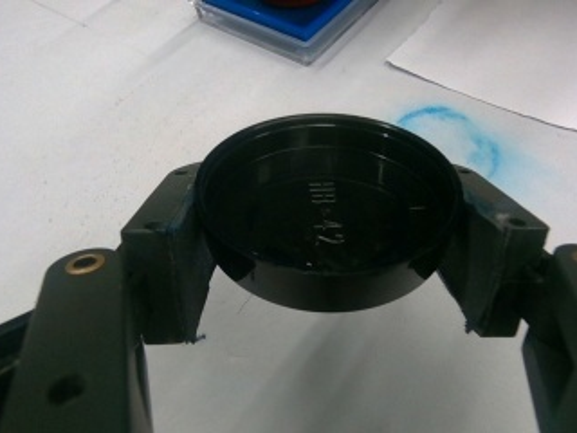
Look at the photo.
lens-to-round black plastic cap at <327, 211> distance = 0.105 m
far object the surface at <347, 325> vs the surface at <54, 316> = the surface at <347, 325>
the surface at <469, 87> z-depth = 0.183 m
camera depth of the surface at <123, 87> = 0.218 m
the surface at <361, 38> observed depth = 0.213 m
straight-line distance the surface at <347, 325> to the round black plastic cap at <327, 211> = 0.050 m
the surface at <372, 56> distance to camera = 0.204 m
